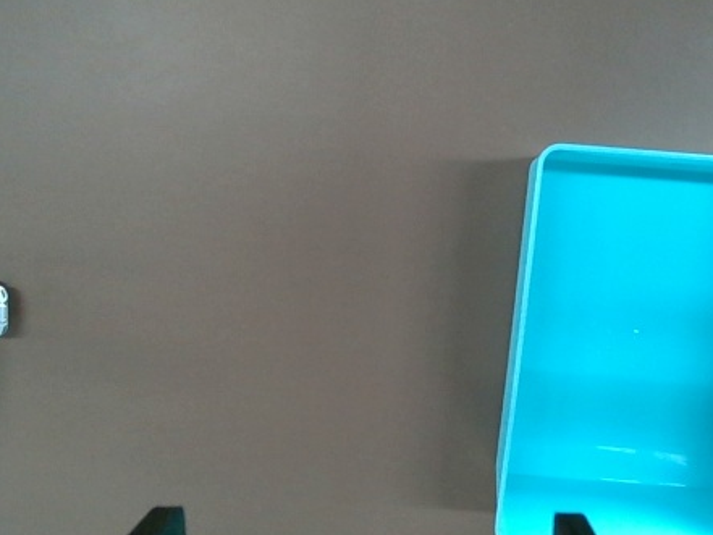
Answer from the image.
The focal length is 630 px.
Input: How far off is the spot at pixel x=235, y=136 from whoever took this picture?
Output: 0.557 meters
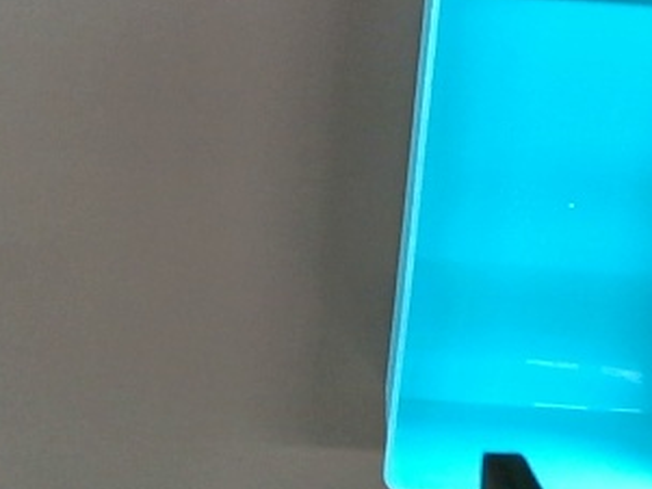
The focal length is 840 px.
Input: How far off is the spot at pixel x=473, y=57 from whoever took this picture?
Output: 0.539 meters
